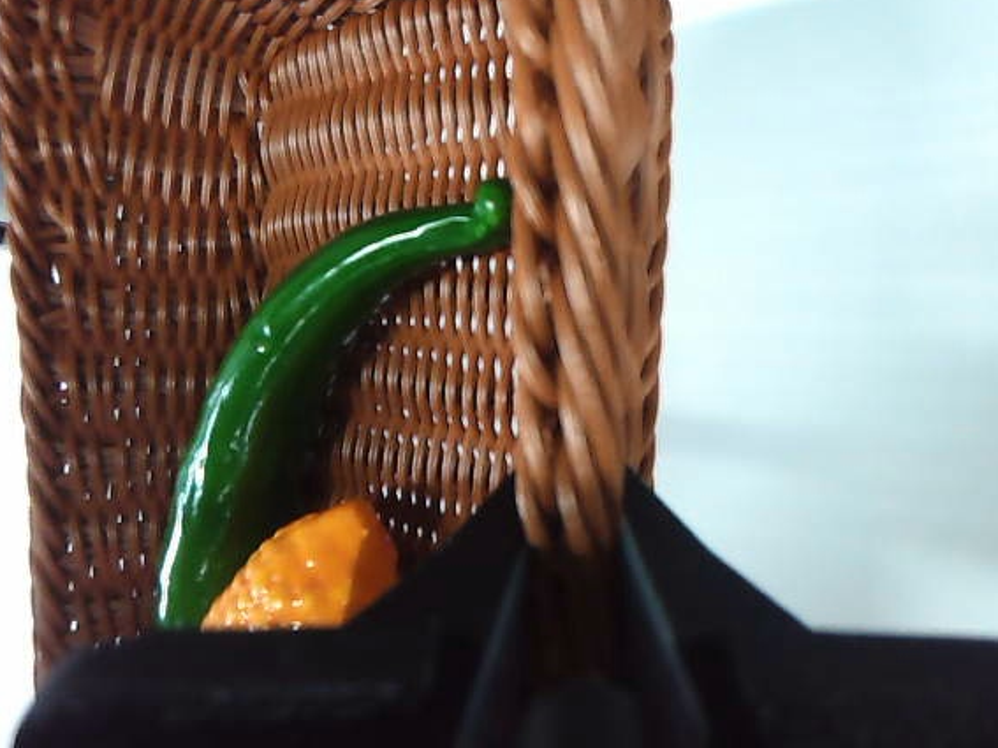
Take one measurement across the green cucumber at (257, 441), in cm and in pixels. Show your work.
True size ≈ 11.3 cm
Opposite edges: (158, 574), (433, 208)
Apparent size = √((433 - 158)² + (574 - 208)²) = 458 px
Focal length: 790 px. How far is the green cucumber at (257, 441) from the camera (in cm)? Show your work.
Depth = focal length × true size / apparent size = 790 × 11.3 / 458 = 19.5 cm
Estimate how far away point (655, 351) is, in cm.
12.7
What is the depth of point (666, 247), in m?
0.128
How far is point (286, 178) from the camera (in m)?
0.235
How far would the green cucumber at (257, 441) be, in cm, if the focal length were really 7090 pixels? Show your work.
Depth = focal length × true size / apparent size = 7090 × 11.3 / 458 = 174.9 cm
